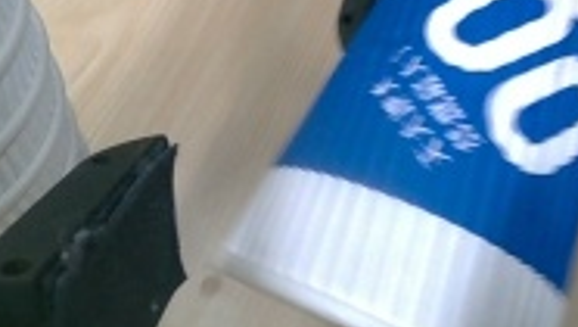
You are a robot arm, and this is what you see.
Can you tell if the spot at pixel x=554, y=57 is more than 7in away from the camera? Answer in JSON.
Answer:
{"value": false}
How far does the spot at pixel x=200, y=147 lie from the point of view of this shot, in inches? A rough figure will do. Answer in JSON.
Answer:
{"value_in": 9}
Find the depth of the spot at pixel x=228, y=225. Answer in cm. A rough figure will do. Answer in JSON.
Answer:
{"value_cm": 22}
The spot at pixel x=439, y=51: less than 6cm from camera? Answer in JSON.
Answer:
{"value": false}
